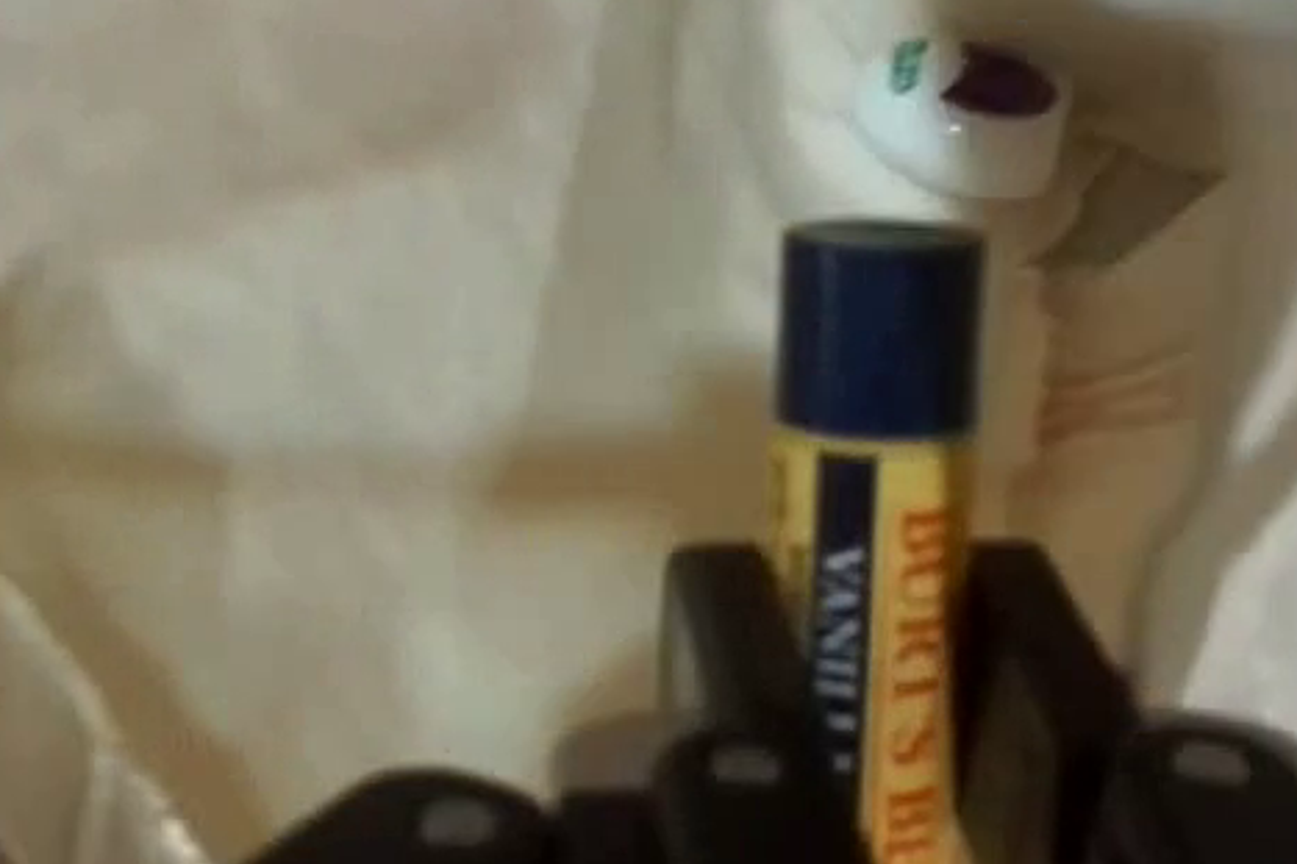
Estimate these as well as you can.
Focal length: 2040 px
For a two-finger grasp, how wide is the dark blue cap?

0.6 inches or so.

